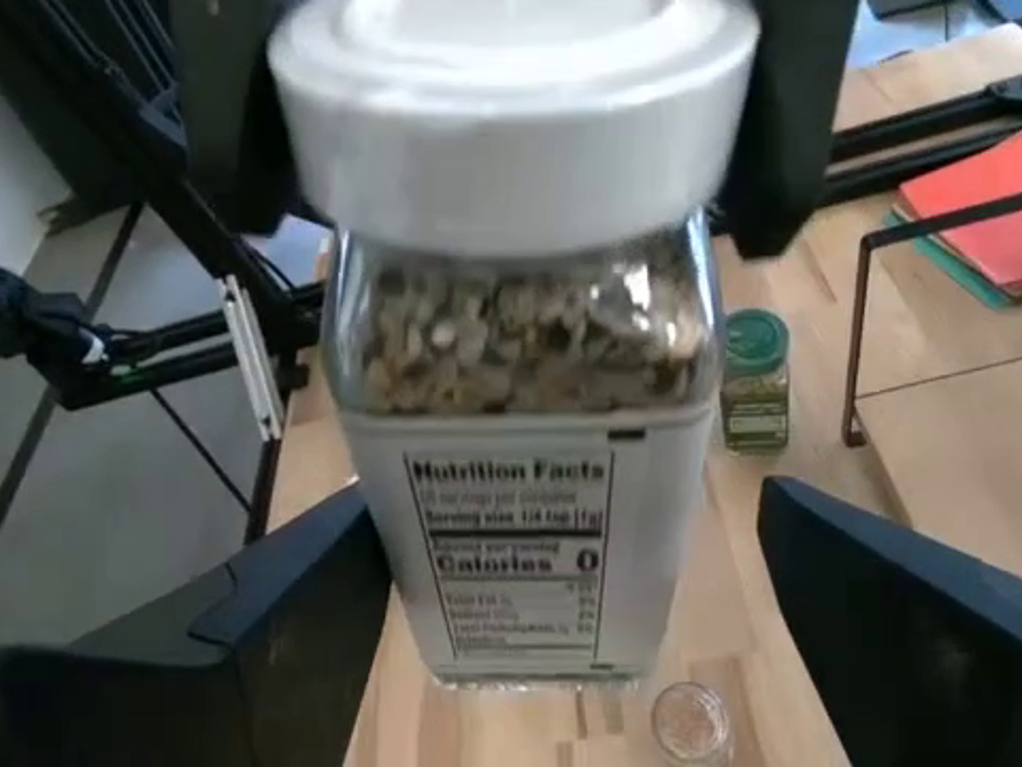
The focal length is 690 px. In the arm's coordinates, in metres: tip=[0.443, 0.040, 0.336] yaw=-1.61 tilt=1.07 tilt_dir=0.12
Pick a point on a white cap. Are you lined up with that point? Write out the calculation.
White cap: pixel (512, 126)
Where the gripper would land if lowered straight down: (582, 504)
Error right in the picture ≈ 0.008 m (measured in the arm's xy plane; from this camera angle, the point appears left of the landing spot)
Error up in the picture ≈ -0.009 m (measured in the arm's xy plane; from this camera angle, the point appears above the landing spot)
Picture right, in the arm's axes = (cos(yaw), sin(yaw)) = (cos(-1.61), sin(-1.61)) = (-0.039, -0.999)
Picture up, in the arm's axes = (-sin(yaw), cos(yaw)) = (0.999, -0.039)
Move = error right × picture right + error up × picture up = 0.008 × (-0.039, -0.999) + (-0.009) × (0.999, -0.039) = (-0.009, -0.008) m
Goal = tip + move = (0.443, 0.040) + (-0.009, -0.008) = (0.434, 0.032) m
Distance to move = √((-0.009)² + (-0.008)²) = 0.012 m
Lined up (within 0.02 m)? 0.012 < 0.02, so yes
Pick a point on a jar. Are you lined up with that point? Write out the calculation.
Jar: pixel (756, 331)
Where the gripper would land if lowered straight down: (582, 504)
Error right in the picture ≈ 0.071 m
Error up in the picture ≈ 0.235 m
Picture right, in the arm's axes = (cos(yaw), sin(yaw)) = (cos(-1.61), sin(-1.61)) = (-0.039, -0.999)
Picture up, in the arm's axes = (-sin(yaw), cos(yaw)) = (0.999, -0.039)
Move = error right × picture right + error up × picture up = 0.071 × (-0.039, -0.999) + 0.235 × (0.999, -0.039) = (0.232, -0.080) m
Goal = tip + move = (0.443, 0.040) + (0.232, -0.080) = (0.675, -0.040) m
Distance to move = √(0.232² + (-0.080)²) = 0.245 m
Lined up (within 0.02 m)? 0.245 ≥ 0.02, so no
